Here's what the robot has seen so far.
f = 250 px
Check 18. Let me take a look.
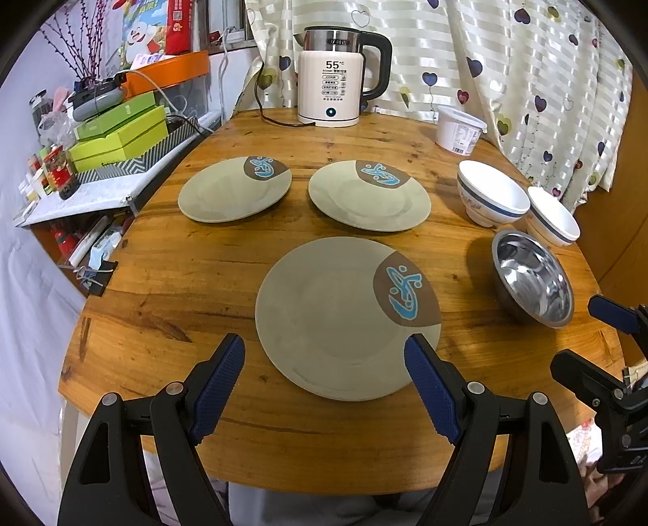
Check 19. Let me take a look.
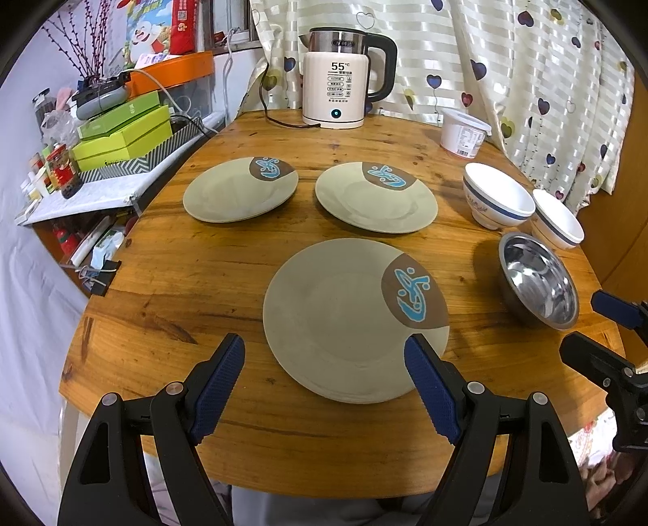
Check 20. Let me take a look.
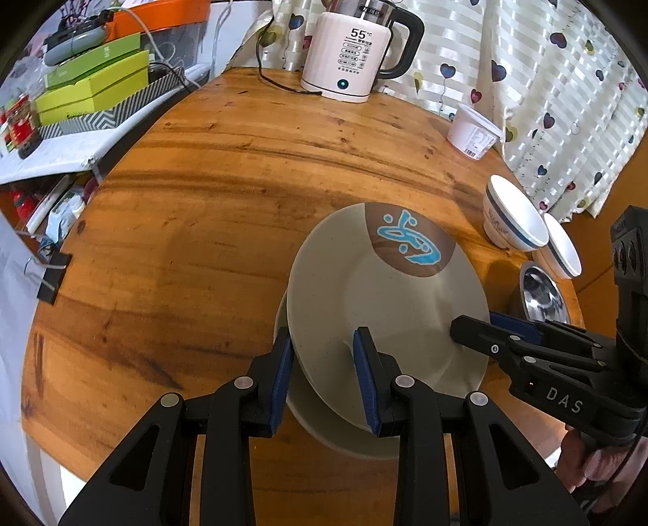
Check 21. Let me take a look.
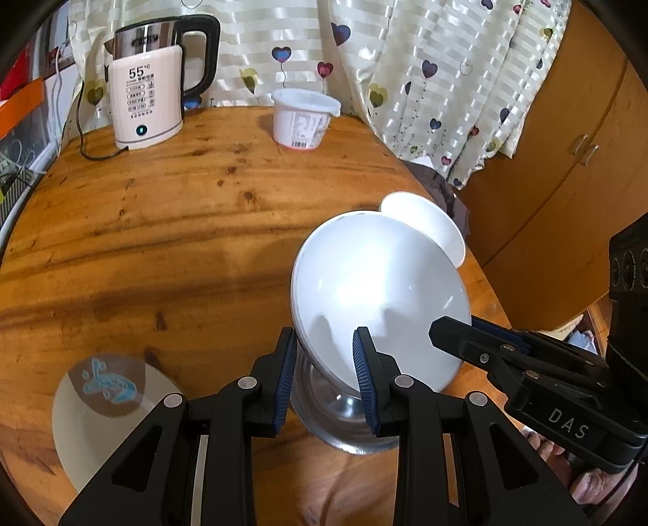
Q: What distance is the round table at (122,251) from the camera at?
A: 20.9 cm
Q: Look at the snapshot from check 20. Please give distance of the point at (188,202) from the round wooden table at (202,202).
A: 1.4 cm
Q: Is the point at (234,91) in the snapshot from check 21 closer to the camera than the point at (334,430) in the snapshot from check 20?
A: no
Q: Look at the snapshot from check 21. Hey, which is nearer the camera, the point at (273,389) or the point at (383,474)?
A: the point at (273,389)
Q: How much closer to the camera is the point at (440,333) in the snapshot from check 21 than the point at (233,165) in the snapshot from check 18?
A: 20.1 cm
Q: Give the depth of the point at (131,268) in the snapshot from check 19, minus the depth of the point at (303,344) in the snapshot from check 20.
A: 11.2 cm
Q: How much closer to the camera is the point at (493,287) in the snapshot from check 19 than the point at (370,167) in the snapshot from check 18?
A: 10.4 cm
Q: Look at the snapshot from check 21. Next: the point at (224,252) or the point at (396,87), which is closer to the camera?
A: the point at (224,252)
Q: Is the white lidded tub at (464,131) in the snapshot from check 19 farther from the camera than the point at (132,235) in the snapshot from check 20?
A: yes
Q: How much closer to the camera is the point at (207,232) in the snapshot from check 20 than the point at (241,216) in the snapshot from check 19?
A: 7.3 cm
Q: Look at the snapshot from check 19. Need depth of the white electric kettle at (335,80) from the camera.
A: 39.4 cm
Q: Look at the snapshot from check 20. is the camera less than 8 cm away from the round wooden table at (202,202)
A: no
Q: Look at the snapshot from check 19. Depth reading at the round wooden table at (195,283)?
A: 21.7 cm
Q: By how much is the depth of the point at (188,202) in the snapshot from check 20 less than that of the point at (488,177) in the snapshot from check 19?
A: 8.9 cm
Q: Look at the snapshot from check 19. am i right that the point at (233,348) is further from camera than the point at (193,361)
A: no
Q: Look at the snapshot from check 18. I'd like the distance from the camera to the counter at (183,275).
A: 22.2 cm
